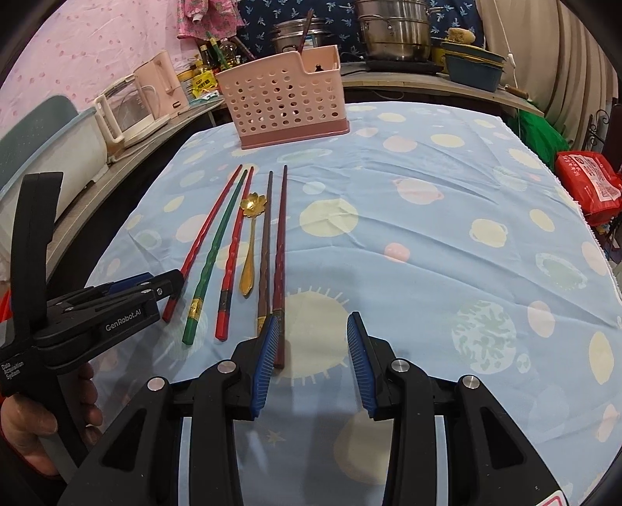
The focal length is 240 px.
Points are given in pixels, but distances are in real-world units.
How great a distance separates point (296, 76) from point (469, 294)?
0.34 meters

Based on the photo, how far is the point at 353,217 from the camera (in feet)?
0.68

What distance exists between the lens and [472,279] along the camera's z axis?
146 millimetres

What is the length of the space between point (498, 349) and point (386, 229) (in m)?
0.13

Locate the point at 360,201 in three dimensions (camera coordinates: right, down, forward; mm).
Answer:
(46, -57, 220)

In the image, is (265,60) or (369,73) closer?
(265,60)

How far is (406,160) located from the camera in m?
0.26

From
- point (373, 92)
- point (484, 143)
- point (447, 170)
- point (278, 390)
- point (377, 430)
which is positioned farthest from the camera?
point (373, 92)

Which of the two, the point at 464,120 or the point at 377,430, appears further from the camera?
the point at 464,120

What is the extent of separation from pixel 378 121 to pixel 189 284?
0.37 m

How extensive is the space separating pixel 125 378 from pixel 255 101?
0.39 metres

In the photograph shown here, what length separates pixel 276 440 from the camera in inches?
4.27

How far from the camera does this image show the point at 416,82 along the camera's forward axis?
1.592ft

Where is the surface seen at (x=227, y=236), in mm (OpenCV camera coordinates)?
(-84, -25, 226)

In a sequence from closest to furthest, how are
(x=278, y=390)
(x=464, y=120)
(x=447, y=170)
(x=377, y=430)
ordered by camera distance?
(x=377, y=430), (x=278, y=390), (x=447, y=170), (x=464, y=120)

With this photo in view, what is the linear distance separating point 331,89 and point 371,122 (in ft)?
0.32

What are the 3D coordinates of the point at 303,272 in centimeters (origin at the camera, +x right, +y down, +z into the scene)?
(-0.7, 0.8, 18.0)

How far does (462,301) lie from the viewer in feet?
0.46

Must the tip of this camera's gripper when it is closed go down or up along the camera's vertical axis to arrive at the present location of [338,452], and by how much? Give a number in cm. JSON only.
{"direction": "down", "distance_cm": 6.6}

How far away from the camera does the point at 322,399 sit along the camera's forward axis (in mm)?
121

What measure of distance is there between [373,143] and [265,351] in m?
0.30

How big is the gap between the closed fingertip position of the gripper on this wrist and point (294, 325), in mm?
29

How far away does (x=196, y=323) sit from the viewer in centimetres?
16.8

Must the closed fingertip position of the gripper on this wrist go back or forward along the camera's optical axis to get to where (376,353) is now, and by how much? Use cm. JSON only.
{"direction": "back", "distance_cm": 4.2}

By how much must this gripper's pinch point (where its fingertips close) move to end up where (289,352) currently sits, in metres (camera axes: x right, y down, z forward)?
(-0.015, 0.020, 0.014)

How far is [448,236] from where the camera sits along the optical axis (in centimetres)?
17.5

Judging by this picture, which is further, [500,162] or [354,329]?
[500,162]
